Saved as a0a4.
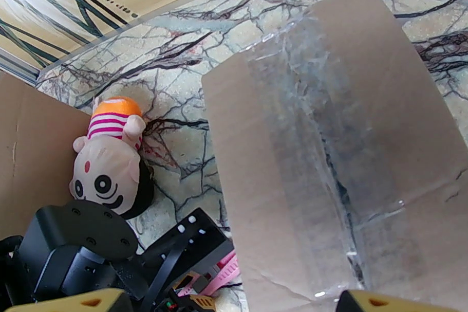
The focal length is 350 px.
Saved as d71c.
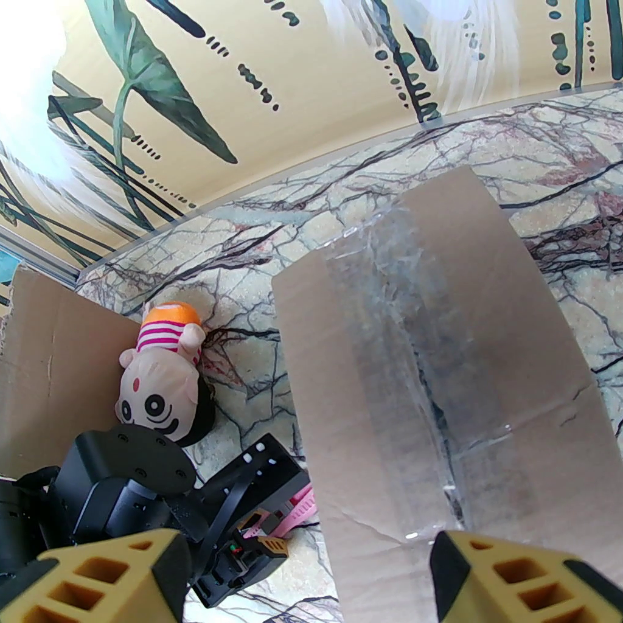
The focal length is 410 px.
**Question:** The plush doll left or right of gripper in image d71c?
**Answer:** Left

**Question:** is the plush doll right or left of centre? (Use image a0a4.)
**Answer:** Left

